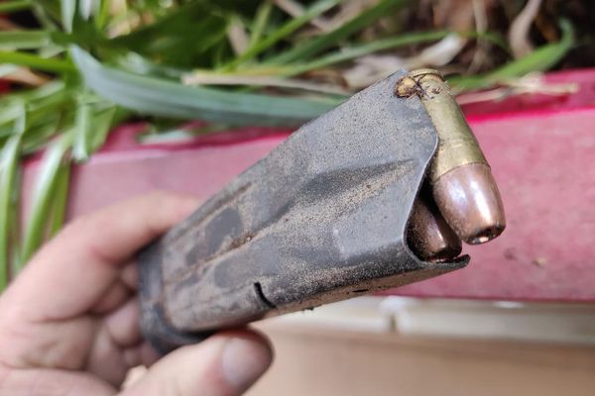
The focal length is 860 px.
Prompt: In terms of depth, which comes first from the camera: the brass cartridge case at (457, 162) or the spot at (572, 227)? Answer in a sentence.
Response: The brass cartridge case at (457, 162) is the nearer one.

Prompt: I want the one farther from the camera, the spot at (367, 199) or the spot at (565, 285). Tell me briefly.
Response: Looks like the spot at (565, 285).

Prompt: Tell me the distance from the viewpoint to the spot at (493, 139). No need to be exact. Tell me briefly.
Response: 18 cm, roughly.

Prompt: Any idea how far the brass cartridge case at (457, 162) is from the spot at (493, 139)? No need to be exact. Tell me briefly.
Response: Best guess: 6 cm.

